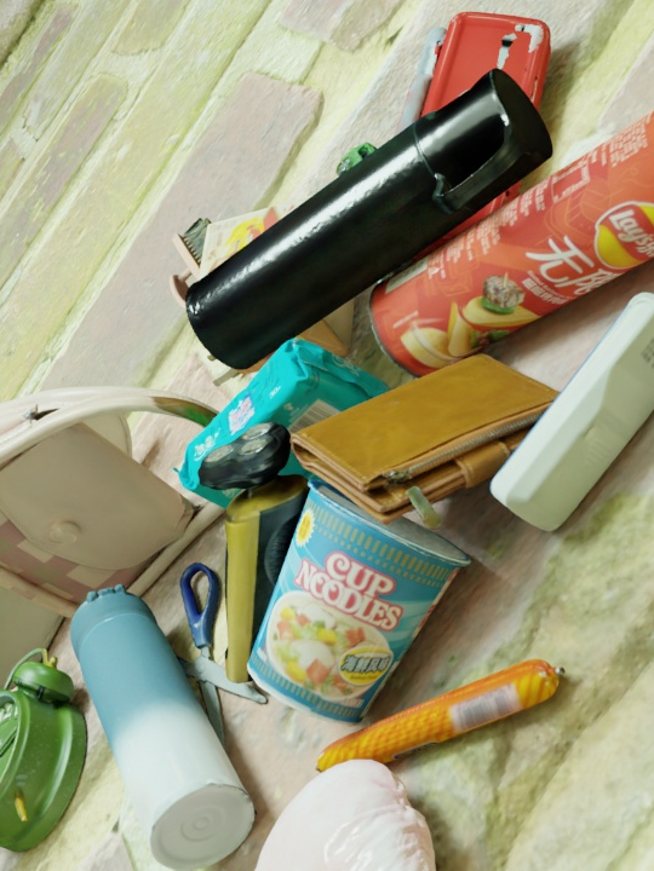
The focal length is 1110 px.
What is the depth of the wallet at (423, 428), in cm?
60.3
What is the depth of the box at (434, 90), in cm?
77.3
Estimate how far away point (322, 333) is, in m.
0.78
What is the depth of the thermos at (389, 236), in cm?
66.9
